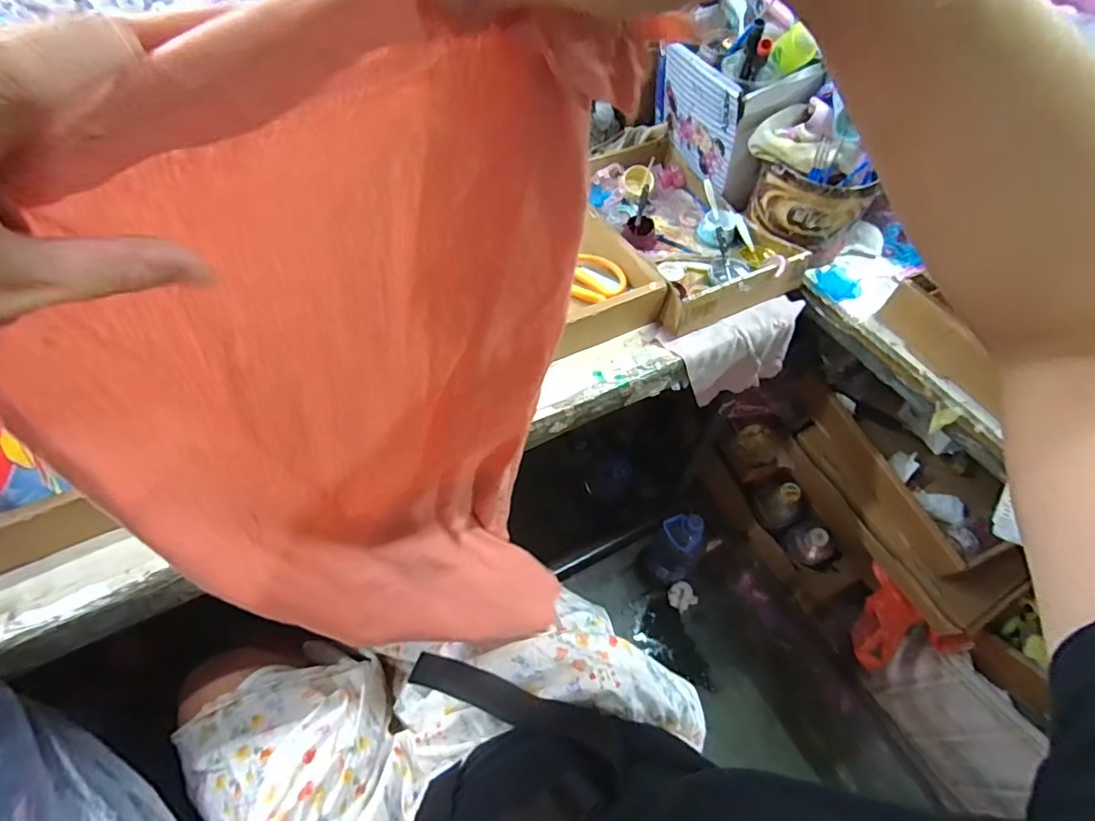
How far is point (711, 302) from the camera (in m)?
0.66
